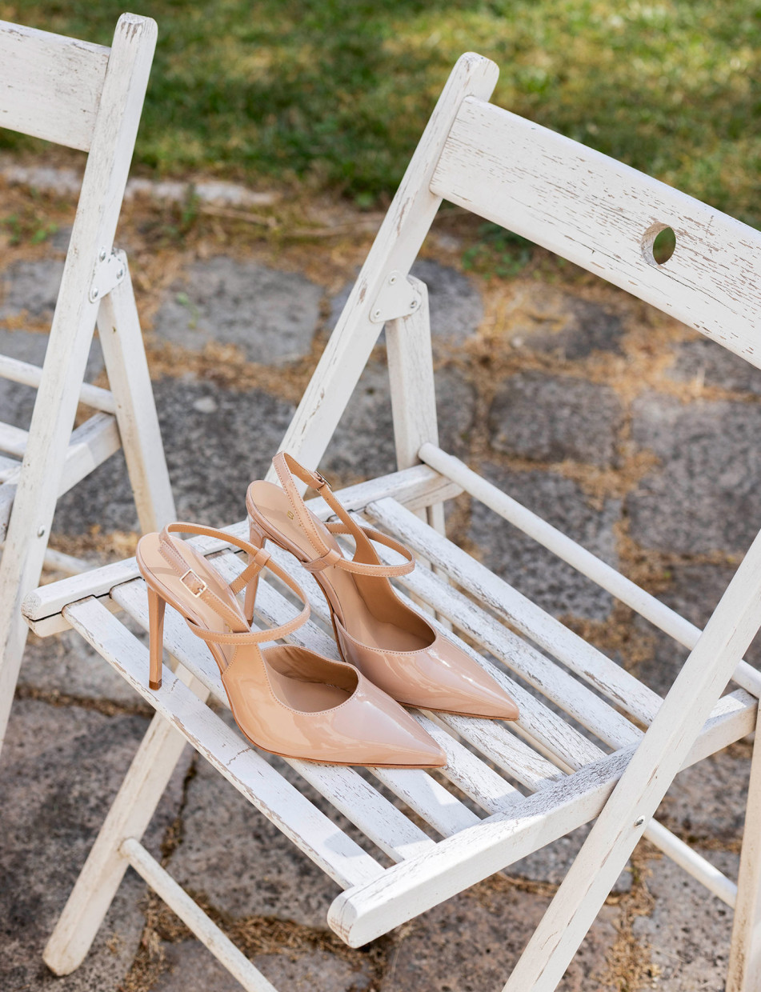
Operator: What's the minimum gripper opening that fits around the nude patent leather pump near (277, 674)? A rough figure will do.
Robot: approx. 3 inches
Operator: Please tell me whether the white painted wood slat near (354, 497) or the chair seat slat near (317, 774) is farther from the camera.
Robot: the white painted wood slat
